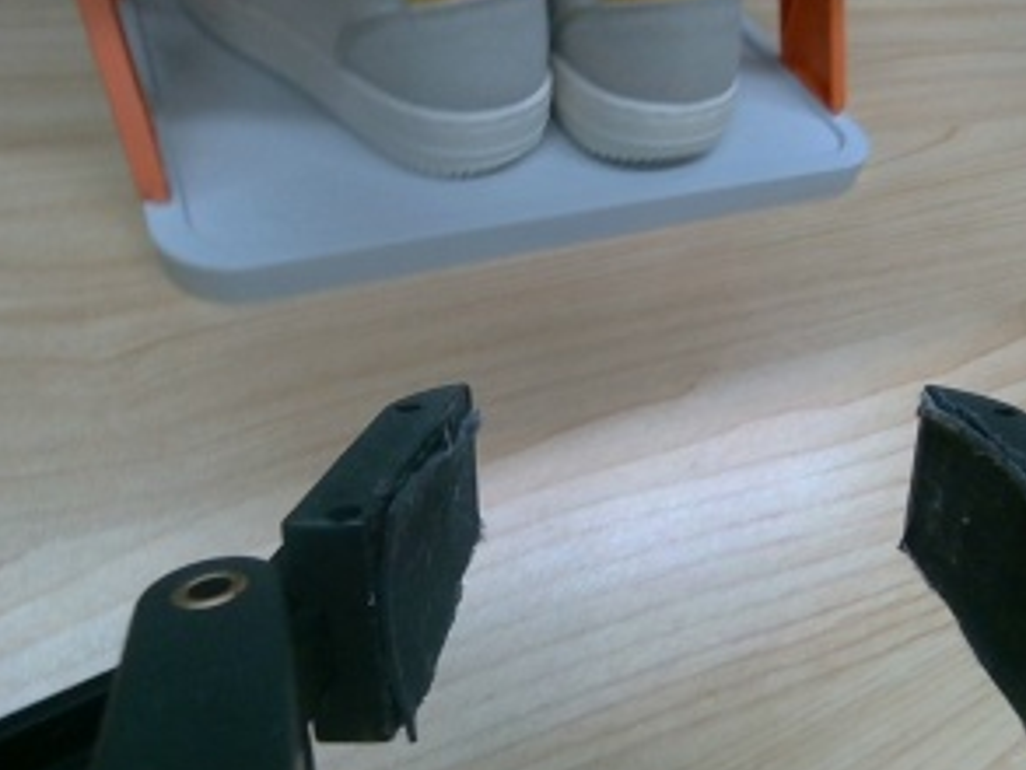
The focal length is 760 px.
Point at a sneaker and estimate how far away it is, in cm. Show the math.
Pixel: (646, 29)
Endpoints: (555, 70), (737, 70)
Size in the image = 737 - 555 = 182 px
True size: about 5.7 cm
Depth = focal length * true size / size in the image = 760 * 5.7 / 182 = 23.8 cm
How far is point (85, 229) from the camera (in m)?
0.21
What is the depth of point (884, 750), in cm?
16.1
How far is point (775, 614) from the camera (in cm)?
17.6
